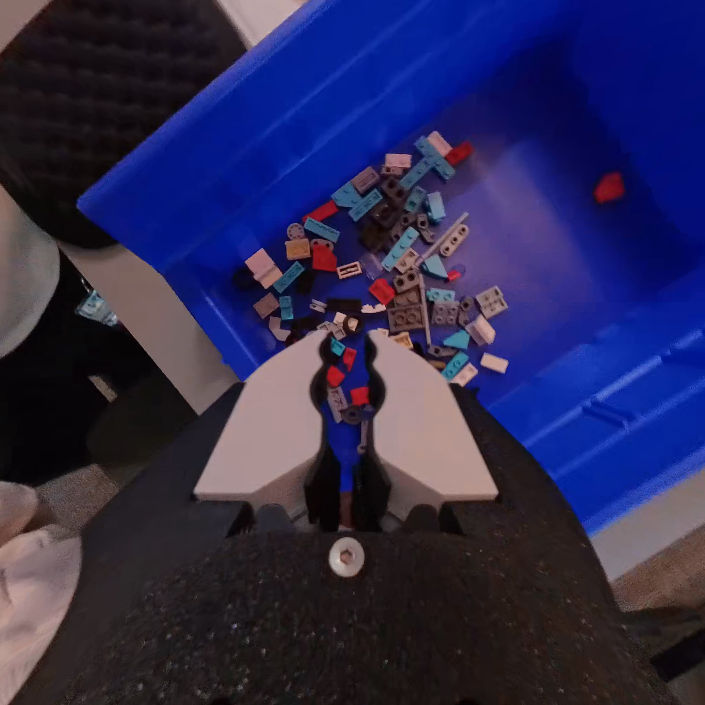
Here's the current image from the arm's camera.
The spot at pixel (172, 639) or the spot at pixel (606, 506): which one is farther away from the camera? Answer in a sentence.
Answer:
For the spot at pixel (172, 639) versus the spot at pixel (606, 506), the deeper object is the spot at pixel (606, 506).
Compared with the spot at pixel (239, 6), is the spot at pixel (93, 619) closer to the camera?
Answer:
yes
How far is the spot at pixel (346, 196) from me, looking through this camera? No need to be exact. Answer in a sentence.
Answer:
In camera coordinates, the spot at pixel (346, 196) has a depth of 8 in.
